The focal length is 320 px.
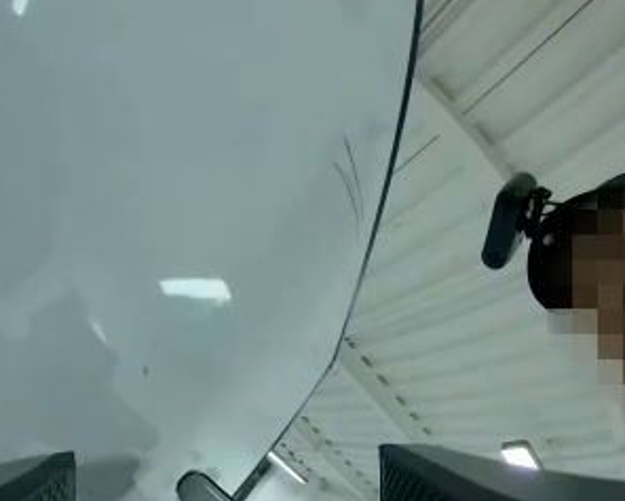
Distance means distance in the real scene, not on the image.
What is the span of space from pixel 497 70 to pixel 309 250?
1.571 metres

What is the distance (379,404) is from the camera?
2.806m

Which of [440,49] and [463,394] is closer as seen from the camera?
[440,49]

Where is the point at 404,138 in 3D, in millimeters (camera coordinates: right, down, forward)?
(502, -603, 1729)

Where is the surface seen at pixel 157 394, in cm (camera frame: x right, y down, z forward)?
(-9.8, 9.3, 17.4)

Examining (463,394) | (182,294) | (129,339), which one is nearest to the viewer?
(129,339)

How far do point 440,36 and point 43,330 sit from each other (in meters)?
1.804

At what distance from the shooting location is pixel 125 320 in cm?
13.1

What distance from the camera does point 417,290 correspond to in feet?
7.188

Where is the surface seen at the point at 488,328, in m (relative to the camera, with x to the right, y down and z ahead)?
(1.188, 0.485, 2.031)

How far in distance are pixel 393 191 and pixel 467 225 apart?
1.500 ft

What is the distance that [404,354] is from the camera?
2563 millimetres

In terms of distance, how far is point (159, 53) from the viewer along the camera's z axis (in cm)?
10.3

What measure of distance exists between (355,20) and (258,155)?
15.5cm

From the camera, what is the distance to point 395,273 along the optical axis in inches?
87.28

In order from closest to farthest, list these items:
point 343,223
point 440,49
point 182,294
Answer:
point 182,294, point 343,223, point 440,49

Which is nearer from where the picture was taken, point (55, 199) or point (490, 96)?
point (55, 199)

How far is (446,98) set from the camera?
4.943 ft

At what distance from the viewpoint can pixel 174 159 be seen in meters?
0.129

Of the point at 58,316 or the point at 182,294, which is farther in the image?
the point at 182,294

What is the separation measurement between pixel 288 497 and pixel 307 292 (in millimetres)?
6167

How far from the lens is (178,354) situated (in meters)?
0.181

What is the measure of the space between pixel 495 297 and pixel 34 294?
220.9 cm
